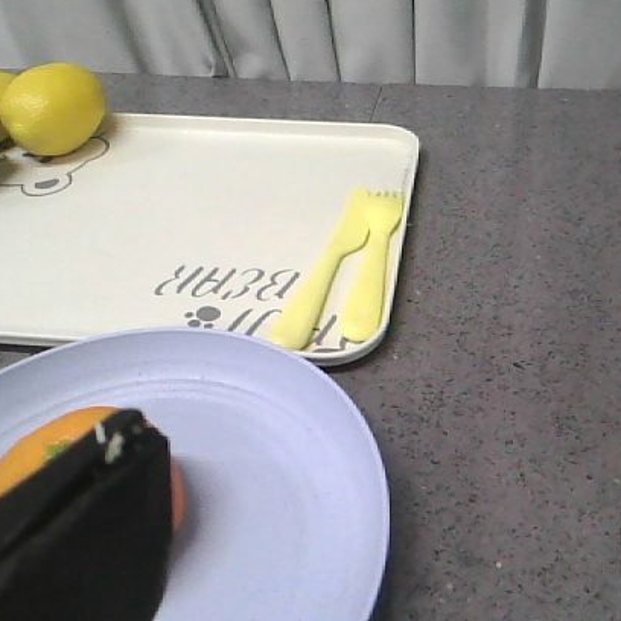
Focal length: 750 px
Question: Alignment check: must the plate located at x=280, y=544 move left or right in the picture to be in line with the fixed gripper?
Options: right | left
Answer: right

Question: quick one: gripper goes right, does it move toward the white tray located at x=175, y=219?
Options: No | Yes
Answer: No

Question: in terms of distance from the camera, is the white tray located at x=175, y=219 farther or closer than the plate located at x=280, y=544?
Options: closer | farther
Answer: farther

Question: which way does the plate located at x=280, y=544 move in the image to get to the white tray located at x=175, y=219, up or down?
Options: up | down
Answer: up

